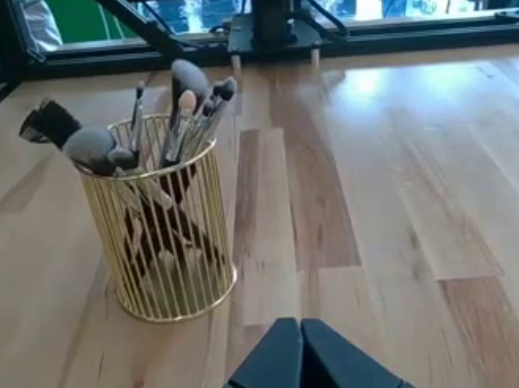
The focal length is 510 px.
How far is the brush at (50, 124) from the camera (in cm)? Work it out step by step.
True size ≈ 2.4 cm
Edge pixels: (34, 142), (65, 109)
Apparent size = √((65 − 34)² + (142 − 109)²) = 45 px
Depth = focal length × true size ÷ apparent size = 510 × 2.4 ÷ 45 = 27.2 cm
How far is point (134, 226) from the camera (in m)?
0.282
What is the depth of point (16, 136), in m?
0.562
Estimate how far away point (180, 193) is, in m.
0.275
